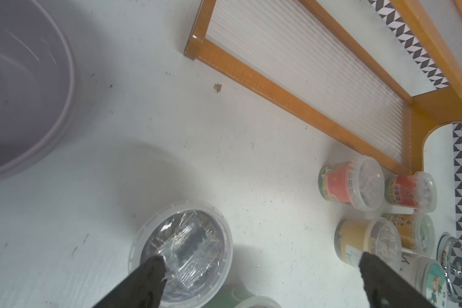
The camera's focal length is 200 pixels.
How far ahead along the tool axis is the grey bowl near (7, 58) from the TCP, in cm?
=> 10.1 cm
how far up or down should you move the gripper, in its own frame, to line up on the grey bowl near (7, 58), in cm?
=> up 7.2 cm
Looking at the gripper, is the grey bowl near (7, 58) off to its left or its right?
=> left
